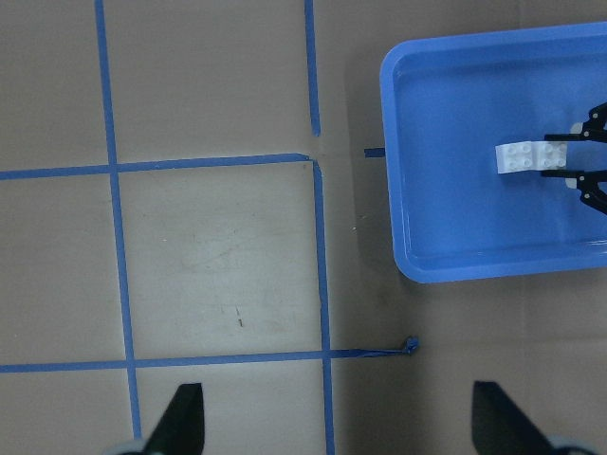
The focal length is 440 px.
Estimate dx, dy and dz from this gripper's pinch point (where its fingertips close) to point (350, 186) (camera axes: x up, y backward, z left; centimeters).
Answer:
(10.6, -35.9, -3.9)

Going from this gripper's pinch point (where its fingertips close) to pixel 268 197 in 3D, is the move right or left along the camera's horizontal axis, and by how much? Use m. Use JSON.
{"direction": "left", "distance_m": 0.058}

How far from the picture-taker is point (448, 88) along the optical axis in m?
0.50

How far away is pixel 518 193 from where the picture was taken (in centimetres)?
51.4

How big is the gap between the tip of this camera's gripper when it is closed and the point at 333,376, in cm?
40.1

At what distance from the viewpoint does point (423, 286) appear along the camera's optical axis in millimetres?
528

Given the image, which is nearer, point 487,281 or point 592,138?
point 592,138

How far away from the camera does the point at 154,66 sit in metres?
0.51

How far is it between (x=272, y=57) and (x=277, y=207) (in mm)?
174

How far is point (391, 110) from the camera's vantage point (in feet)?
1.57

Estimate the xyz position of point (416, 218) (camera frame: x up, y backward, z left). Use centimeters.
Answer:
(1.0, -51.8, -12.9)

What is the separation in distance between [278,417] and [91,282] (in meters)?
0.28

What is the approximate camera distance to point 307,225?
20.64 inches

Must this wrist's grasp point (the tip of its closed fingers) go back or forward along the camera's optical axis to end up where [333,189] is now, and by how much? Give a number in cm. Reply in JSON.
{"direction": "forward", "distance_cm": 35.9}

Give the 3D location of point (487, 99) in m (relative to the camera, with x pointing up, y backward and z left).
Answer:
(0.147, -0.504, -0.206)

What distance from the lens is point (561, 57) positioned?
0.50 m

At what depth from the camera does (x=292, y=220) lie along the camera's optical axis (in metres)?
0.52

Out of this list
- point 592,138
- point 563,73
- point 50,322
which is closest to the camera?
point 592,138

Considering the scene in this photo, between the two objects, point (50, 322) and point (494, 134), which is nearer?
point (494, 134)

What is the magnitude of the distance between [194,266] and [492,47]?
0.42 m

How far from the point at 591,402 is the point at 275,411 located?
38.9 cm

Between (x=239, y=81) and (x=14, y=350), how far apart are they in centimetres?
43.4

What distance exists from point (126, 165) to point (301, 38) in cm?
25.4

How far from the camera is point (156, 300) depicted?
53.6 centimetres

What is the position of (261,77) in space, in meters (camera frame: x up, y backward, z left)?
(0.174, -0.510, 0.054)

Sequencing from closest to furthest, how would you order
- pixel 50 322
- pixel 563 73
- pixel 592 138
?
pixel 592 138 < pixel 563 73 < pixel 50 322

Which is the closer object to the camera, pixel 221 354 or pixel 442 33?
pixel 442 33
